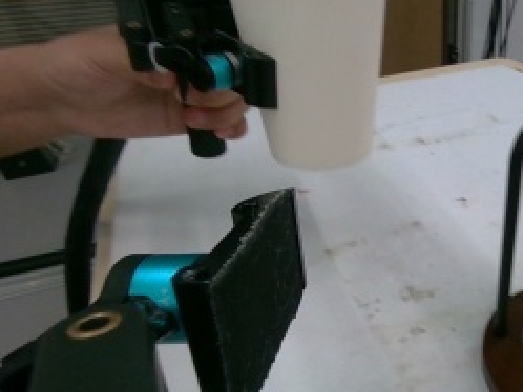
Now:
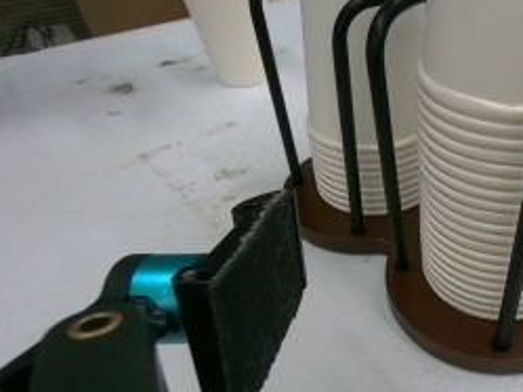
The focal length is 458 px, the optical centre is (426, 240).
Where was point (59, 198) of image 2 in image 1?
hidden
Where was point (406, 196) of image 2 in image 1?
out of view
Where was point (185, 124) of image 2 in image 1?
[370, 217]
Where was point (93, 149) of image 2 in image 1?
hidden
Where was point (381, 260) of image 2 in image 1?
out of view
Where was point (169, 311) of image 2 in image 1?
on the gripper
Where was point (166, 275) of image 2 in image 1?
on the gripper
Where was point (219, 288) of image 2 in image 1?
on the gripper
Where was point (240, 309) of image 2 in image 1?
on the gripper
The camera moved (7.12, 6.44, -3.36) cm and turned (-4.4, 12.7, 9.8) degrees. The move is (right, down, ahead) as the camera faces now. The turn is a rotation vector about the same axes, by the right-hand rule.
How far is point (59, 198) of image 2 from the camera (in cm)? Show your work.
Match in image 1: hidden, so can't triangulate
Depth by eye: about 29.6 cm
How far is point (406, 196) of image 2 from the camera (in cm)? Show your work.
Match in image 1: out of view, so can't triangulate
Depth by eye: about 25.8 cm
